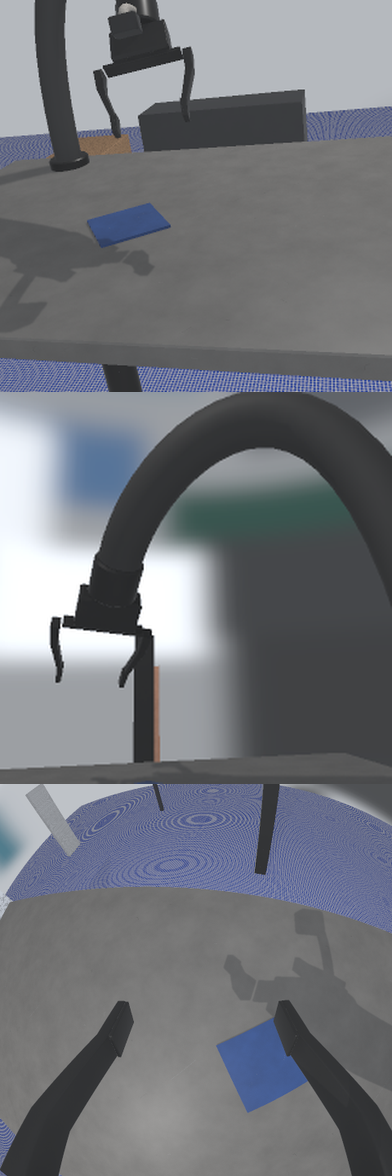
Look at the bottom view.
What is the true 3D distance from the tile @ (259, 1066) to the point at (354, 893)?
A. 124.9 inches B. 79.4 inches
B

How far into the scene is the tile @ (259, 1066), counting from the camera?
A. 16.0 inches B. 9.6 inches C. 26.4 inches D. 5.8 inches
B

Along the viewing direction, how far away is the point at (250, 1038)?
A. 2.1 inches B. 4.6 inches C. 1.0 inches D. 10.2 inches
D

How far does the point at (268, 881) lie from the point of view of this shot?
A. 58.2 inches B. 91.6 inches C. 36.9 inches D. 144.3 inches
A

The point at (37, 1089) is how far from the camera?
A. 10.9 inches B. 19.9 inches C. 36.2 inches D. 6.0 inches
A

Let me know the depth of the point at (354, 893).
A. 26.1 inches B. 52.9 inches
B

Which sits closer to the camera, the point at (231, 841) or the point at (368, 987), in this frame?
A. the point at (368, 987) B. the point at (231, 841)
A

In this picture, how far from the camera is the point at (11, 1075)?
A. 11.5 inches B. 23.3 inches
A

